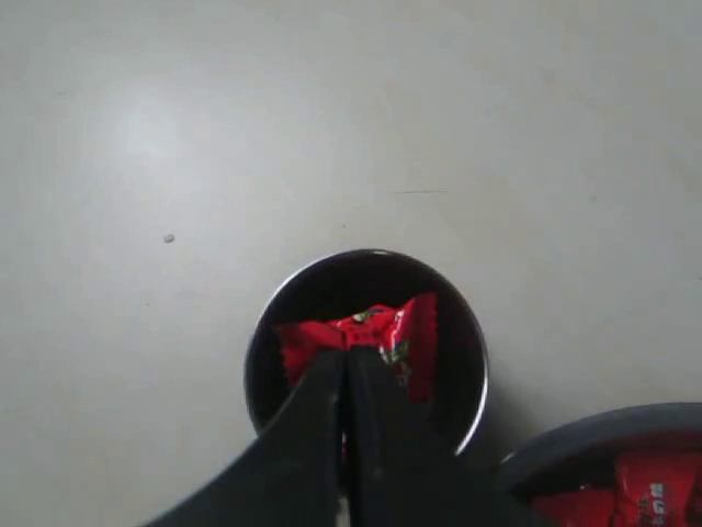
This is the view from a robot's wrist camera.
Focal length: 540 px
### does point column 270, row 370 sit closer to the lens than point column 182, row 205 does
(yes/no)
Yes

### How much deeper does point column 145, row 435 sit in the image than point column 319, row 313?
Looks like 0.045 meters.

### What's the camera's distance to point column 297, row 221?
Estimated at 0.245 meters.

